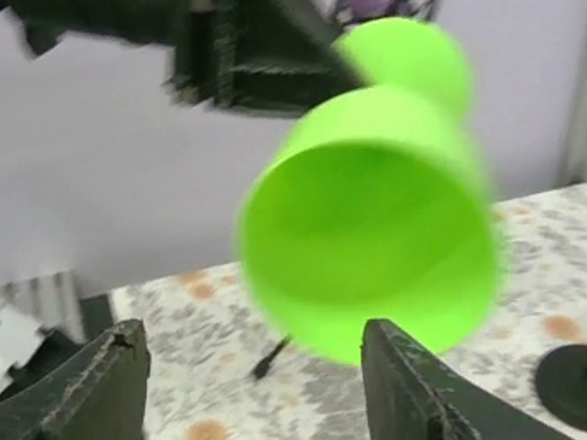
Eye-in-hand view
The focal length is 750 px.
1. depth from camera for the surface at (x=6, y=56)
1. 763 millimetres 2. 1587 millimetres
1. 763 millimetres
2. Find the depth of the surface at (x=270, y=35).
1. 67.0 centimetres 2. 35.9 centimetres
2. 35.9 centimetres
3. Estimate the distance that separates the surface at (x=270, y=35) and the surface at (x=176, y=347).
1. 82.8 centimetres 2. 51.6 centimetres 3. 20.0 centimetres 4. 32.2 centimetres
2. 51.6 centimetres
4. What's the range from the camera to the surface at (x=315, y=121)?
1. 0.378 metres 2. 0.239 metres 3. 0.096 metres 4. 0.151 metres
2. 0.239 metres
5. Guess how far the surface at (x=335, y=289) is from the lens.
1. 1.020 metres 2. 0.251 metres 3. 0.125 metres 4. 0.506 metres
2. 0.251 metres
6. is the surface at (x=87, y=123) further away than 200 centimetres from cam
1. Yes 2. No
2. No
